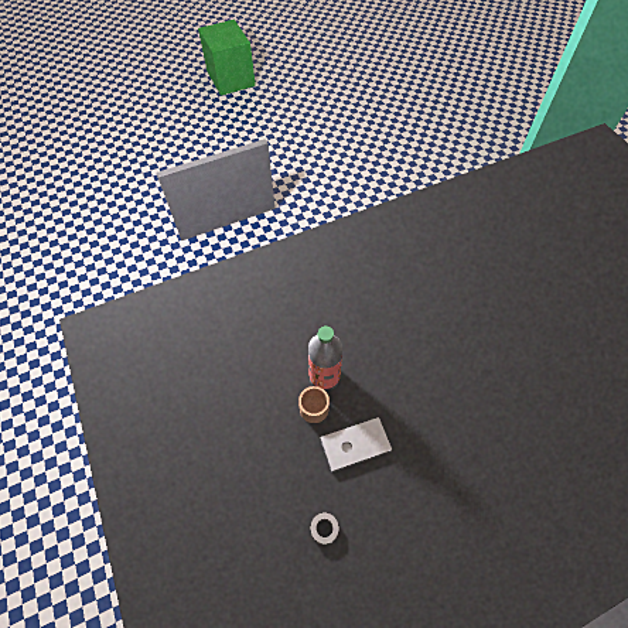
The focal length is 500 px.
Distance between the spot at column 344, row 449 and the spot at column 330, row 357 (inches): 8.1 inches
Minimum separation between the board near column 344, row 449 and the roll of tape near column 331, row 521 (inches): 3.1 inches
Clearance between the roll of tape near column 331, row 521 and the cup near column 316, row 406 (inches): 7.1 inches
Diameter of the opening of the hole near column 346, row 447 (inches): 0.9 inches
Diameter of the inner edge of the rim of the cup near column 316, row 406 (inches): 2.1 inches
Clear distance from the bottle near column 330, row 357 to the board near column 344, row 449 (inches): 3.7 inches
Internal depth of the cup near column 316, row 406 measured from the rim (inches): 1.8 inches
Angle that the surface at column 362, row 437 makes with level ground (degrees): 0 degrees
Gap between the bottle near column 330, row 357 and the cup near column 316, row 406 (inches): 0.5 inches
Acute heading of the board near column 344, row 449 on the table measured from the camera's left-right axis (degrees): 18 degrees
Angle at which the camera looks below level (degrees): 60 degrees
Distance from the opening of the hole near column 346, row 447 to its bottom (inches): 0.4 inches
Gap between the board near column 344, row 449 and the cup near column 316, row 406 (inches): 1.4 inches
